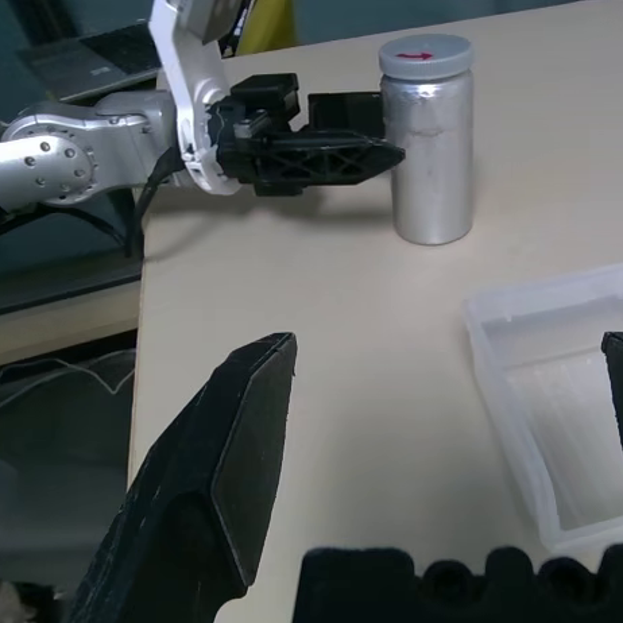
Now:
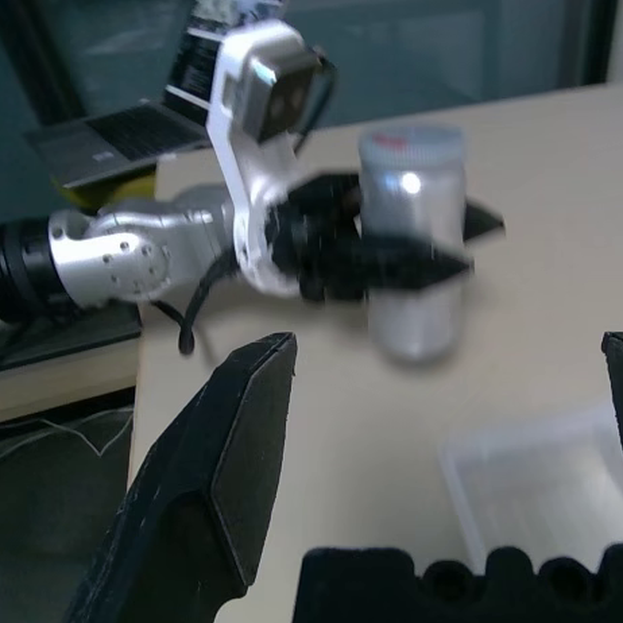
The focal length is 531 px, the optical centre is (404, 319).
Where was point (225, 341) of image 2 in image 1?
[236, 235]
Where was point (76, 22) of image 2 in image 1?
out of view
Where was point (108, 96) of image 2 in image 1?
[101, 21]
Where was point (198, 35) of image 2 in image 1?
out of view
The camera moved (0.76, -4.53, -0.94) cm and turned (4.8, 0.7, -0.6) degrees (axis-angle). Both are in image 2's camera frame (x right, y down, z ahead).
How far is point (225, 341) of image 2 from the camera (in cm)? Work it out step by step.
In image 1: (236, 235)
Lens distortion: small
With the camera's turn undone = (236, 235) rotated by (-4.8, -0.7, 0.6) degrees = (231, 278)
Shift in y = 278 − 341 = -63 px
Pixels from centre = 278 − 319 = -41 px
Depth = (focal length × move down − pixels from centre × move ahead) / shift = (531 × (-4.53) − (-41) × (-0.94)) / (-63) = (-2405.43 − 38.54) / (-63) = -2443.97 / (-63) = 38.8 cm
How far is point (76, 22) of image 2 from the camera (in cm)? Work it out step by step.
In image 1: out of view, so can't triangulate
Estimated depth ≈ 98.7 cm
